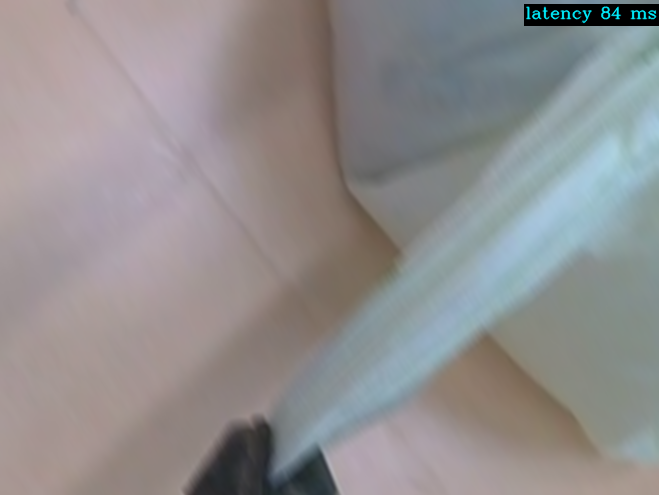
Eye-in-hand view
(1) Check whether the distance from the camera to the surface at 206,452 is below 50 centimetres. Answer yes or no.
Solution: Yes.
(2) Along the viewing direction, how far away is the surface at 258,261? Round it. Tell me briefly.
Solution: The surface at 258,261 sits about 31 centimetres away.
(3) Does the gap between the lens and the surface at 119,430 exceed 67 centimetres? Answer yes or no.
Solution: No.
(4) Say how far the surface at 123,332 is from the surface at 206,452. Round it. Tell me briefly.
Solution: My estimate is 4 centimetres.
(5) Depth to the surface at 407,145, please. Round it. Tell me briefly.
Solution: 29 centimetres from the camera.
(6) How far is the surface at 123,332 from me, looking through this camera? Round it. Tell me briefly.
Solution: Roughly 29 centimetres from the viewpoint.
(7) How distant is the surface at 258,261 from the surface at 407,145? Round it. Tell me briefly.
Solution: Around 6 centimetres, point to point.
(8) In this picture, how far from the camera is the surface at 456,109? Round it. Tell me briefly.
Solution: Close to 27 centimetres.
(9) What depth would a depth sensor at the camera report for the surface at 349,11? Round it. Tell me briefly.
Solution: Depth: 29 centimetres.
